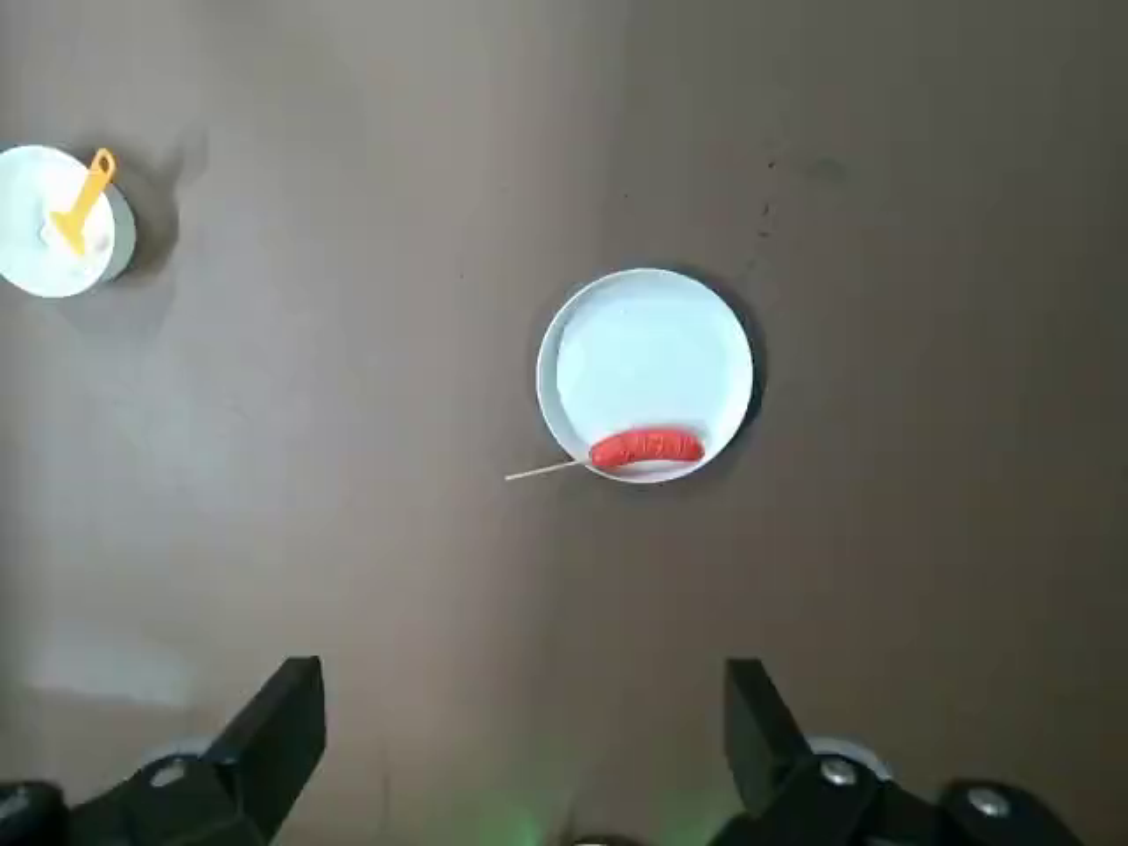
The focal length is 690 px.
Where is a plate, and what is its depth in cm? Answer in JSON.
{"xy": [647, 362], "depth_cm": 59.2}
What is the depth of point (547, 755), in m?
0.675
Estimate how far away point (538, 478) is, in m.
0.623
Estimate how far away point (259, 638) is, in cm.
66.9
